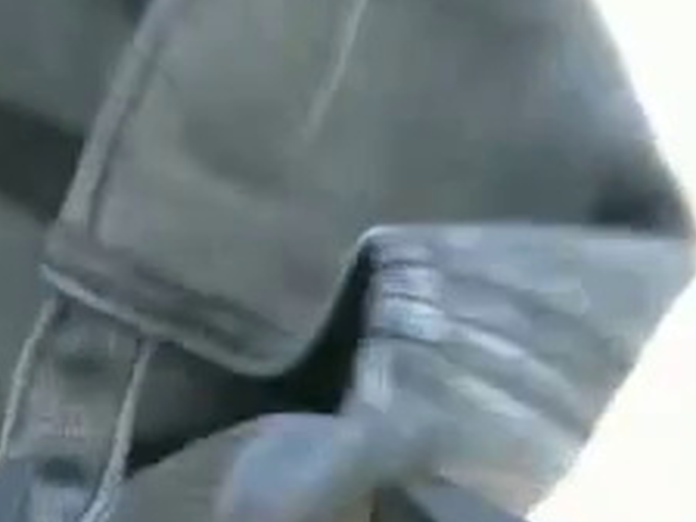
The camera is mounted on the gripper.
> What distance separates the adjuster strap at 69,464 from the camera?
Around 5.0in
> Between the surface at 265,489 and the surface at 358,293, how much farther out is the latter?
Around 1.0in
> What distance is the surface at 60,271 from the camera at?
Around 4.9in
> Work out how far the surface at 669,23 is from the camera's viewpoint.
Around 7.8in
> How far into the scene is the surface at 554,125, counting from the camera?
Around 5.7in
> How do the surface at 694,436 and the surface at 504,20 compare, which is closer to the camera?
The surface at 504,20
